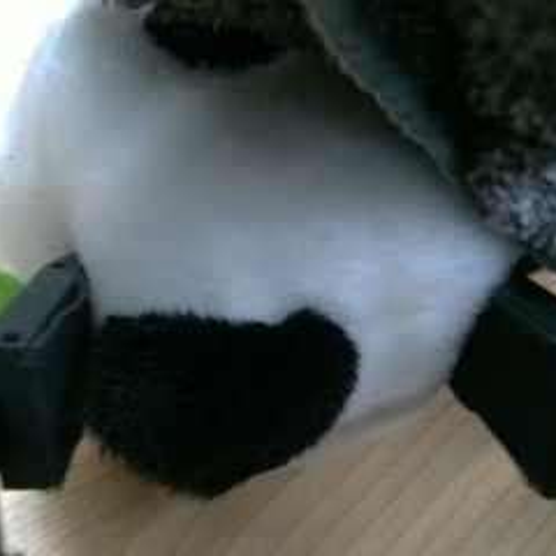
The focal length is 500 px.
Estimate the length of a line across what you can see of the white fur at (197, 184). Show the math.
Actual size: about 10.2 cm
Endpoints: (25, 81), (460, 342)
Size in pixels = sqrt((460 - 25)^2 + (342 - 81)^2) = 507 px
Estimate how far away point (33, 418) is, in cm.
7.3
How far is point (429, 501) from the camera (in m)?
0.149
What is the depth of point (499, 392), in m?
0.084
